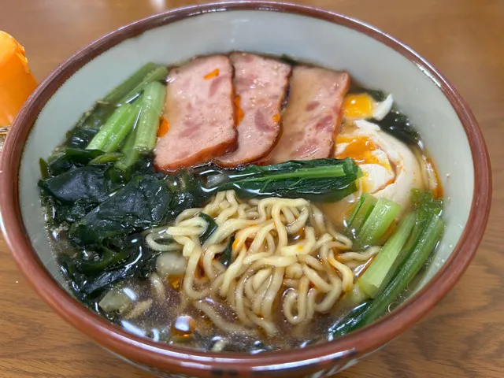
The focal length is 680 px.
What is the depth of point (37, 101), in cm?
26.3
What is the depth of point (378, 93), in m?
0.31
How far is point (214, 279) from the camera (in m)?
0.25
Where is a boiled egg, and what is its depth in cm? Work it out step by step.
Position in the image: (380, 161)
Edges: (343, 126), (410, 190)
Size in the image = sqrt((410 - 343)**2 + (190 - 126)**2) = 93 px
Real size ~ 3.8 cm
Depth = focal length * real size / size in the image = 680 * 3.8 / 93 = 27.8 cm
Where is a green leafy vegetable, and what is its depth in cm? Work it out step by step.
Position in the image: (294, 179)
Edges: (206, 188), (361, 174)
Size in the image = sqrt((361 - 206)**2 + (188 - 174)**2) = 156 px
Real size ~ 6.2 cm
Depth = focal length * real size / size in the image = 680 * 6.2 / 156 = 27.0 cm
